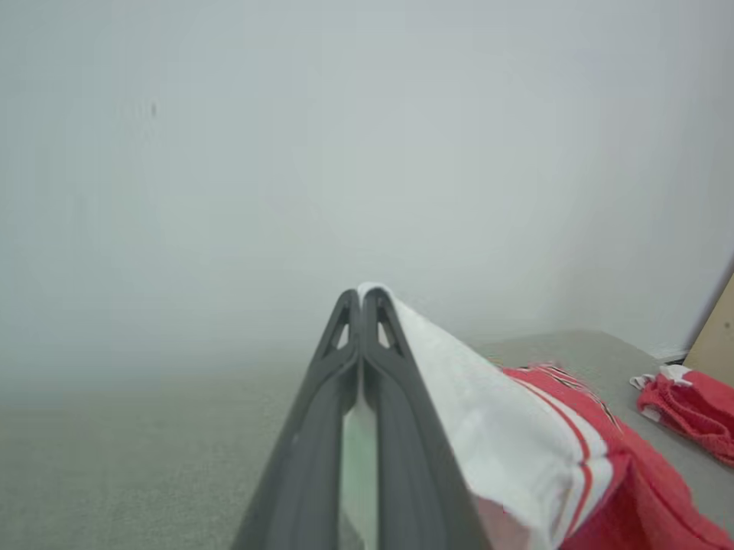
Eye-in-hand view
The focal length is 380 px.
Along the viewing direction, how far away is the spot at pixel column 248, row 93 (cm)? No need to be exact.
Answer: 44 cm
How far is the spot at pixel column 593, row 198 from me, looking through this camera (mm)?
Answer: 735 mm
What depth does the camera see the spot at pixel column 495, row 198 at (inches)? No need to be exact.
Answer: 26 in
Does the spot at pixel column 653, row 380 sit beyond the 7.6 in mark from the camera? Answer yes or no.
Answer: Yes
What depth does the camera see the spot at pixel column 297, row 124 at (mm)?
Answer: 474 mm
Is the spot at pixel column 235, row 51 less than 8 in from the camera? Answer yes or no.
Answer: No
